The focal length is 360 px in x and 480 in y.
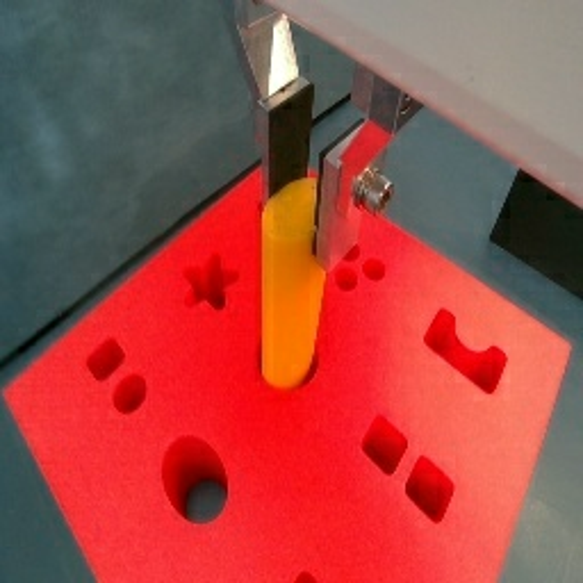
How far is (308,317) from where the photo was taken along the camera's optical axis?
164mm

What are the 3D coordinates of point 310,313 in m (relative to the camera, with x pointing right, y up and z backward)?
(0.012, -0.007, -0.163)

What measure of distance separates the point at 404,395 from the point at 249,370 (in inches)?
3.33

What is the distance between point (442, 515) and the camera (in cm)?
16.2

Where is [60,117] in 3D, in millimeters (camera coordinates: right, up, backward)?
(-177, 105, -278)

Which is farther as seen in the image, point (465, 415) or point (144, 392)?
point (144, 392)

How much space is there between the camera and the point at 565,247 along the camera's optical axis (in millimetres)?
277

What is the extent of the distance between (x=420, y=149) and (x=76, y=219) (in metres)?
0.341

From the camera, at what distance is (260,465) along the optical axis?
17.3 cm

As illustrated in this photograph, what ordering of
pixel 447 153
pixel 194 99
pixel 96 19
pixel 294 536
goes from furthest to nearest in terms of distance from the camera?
pixel 447 153 → pixel 194 99 → pixel 96 19 → pixel 294 536

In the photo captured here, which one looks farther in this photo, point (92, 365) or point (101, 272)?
point (101, 272)

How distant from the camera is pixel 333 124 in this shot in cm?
41.5

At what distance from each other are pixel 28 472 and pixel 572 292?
1.345 ft

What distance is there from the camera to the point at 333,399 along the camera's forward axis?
0.190m

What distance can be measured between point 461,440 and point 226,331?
133 mm

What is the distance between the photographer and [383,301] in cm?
22.1

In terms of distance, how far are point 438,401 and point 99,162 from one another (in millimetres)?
286

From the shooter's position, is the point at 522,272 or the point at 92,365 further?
the point at 522,272

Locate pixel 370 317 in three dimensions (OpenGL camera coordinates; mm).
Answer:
(52, -11, -215)

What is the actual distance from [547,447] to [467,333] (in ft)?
0.277

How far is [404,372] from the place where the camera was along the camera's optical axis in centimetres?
19.7

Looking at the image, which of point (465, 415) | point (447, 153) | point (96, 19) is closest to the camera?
point (465, 415)

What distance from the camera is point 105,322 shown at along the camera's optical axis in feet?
0.712
